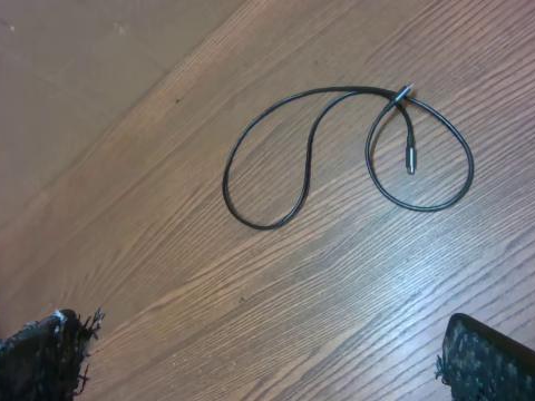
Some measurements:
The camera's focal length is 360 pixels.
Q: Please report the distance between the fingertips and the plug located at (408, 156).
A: 14.5in.
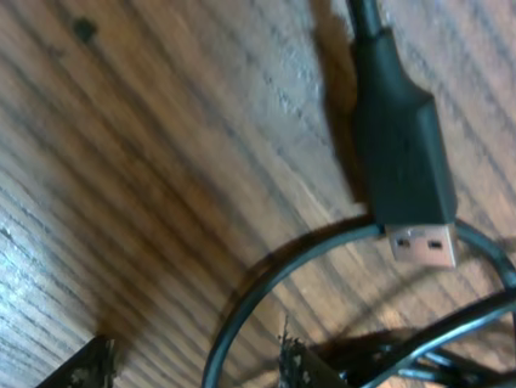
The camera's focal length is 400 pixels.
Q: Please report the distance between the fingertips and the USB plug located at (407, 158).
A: 2.5in.
